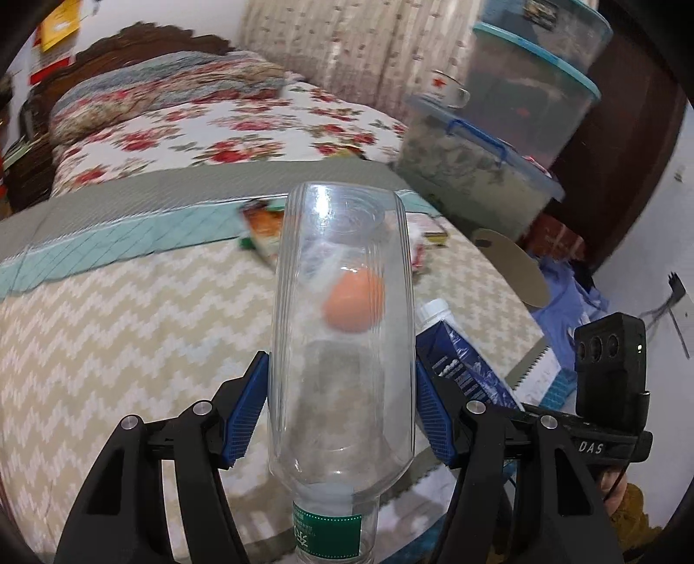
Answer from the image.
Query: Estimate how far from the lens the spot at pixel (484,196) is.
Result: 22 inches
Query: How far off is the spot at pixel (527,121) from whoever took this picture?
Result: 17 inches
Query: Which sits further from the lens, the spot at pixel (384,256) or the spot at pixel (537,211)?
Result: The spot at pixel (537,211)
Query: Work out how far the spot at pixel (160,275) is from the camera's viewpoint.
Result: 9 inches
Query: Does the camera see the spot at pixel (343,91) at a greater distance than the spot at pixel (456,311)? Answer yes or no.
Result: Yes
